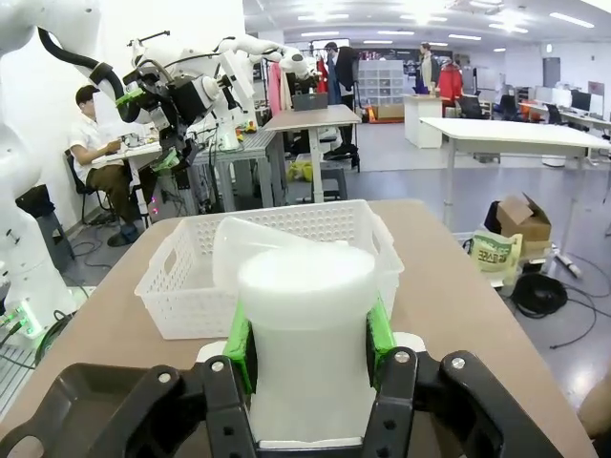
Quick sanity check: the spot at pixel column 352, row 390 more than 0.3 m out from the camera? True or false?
False.
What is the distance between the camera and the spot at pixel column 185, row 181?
Estimated at 2.22 m.
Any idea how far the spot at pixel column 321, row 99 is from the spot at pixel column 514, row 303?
Around 2.06 m.
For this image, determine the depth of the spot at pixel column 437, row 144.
Estimated at 4.70 m.
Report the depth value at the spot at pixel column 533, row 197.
Depth: 2.99 m.
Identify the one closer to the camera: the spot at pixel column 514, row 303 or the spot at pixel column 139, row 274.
It's the spot at pixel column 139, row 274.
